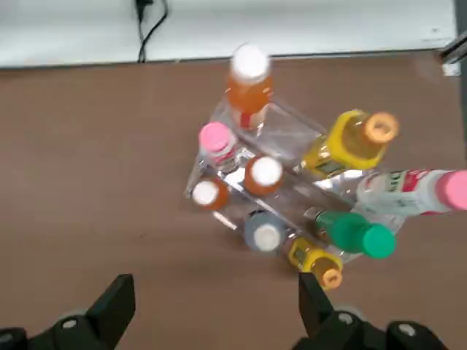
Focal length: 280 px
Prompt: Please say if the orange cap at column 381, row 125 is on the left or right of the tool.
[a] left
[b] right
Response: b

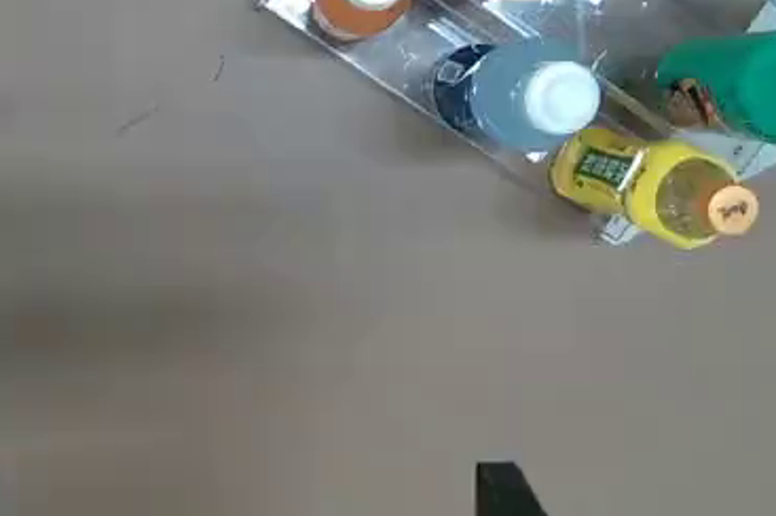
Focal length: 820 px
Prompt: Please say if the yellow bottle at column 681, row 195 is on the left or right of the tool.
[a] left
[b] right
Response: b

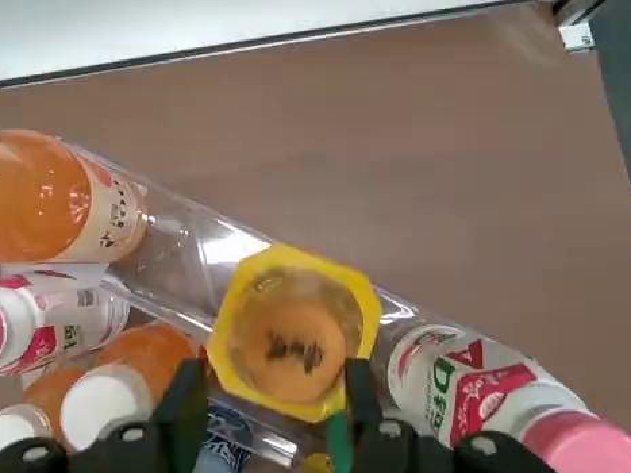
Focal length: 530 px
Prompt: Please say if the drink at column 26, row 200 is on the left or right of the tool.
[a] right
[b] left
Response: b

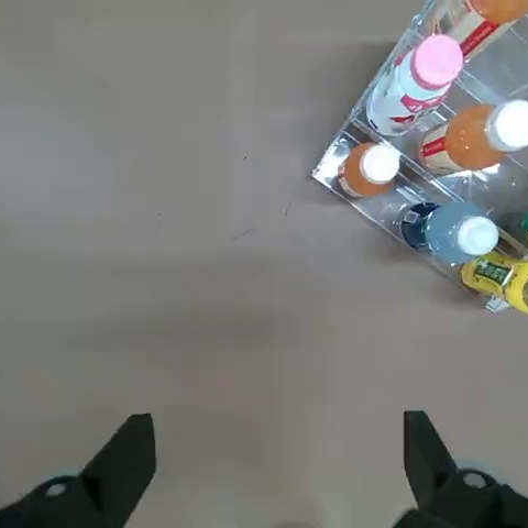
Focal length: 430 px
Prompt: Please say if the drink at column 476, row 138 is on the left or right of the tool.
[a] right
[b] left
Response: a

